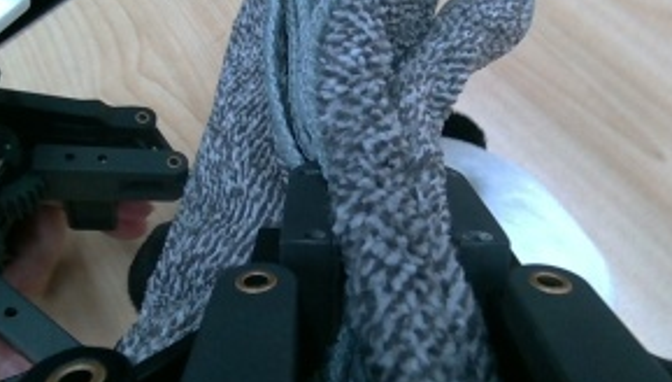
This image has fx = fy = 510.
sensor-to-grey knit glove at (387, 126) distance (millimetres) = 86
lens-to-spot at pixel (603, 331) distance (millimetres) = 62
the spot at pixel (584, 85) or the spot at pixel (431, 222) in front = spot at pixel (431, 222)
the spot at pixel (56, 157) camera distance (millimetres) = 164
the spot at pixel (17, 331) rearward offset from the spot at pixel (336, 29) (millimetres) = 44
the spot at pixel (663, 194) camera depth (millimetres) = 205
